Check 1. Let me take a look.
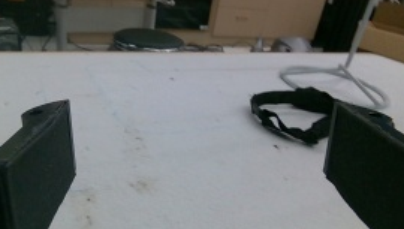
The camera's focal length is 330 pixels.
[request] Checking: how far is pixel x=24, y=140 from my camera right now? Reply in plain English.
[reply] Along the camera's viewing axis, pixel x=24, y=140 is 6.7 cm out.
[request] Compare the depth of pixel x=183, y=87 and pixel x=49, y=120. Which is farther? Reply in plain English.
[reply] For pixel x=183, y=87 versus pixel x=49, y=120, the deeper object is pixel x=183, y=87.
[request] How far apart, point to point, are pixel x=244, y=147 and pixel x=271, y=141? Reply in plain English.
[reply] distance from pixel x=244, y=147 to pixel x=271, y=141 is roughly 3.1 cm
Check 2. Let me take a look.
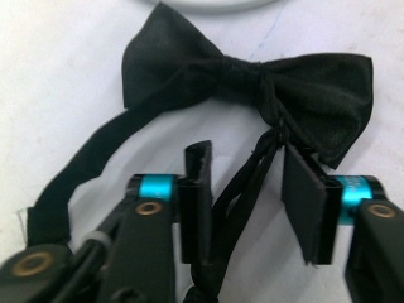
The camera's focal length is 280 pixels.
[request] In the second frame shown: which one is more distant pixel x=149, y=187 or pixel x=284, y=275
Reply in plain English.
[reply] Of the two, pixel x=149, y=187 and pixel x=284, y=275, the farther is pixel x=284, y=275.
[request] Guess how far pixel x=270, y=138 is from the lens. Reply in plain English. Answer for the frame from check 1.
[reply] Looking through the camera, pixel x=270, y=138 is about 29.3 cm away.
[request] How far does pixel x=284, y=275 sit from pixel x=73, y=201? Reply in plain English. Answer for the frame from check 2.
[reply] The estimated distance from pixel x=284, y=275 to pixel x=73, y=201 is 9.2 cm.
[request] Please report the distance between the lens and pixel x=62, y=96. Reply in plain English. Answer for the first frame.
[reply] In camera coordinates, pixel x=62, y=96 has a depth of 29.2 cm.
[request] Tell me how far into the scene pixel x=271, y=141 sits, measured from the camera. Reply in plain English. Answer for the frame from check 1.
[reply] The distance from the camera to pixel x=271, y=141 comes out to 28.8 cm.
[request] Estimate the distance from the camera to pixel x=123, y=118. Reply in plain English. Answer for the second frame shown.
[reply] Seen from the camera, pixel x=123, y=118 lies at a depth of 10.6 cm.
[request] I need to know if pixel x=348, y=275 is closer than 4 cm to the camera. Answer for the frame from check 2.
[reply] no
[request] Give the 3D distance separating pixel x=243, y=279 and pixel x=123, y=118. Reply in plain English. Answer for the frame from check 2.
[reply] The estimated distance from pixel x=123, y=118 to pixel x=243, y=279 is 7.8 cm.
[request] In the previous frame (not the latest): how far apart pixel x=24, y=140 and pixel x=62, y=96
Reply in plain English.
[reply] The straight-line distance between pixel x=24, y=140 and pixel x=62, y=96 is 24.5 cm.
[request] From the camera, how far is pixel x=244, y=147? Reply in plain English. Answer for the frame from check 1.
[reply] Pixel x=244, y=147 appears at a camera distance of 27.1 cm.
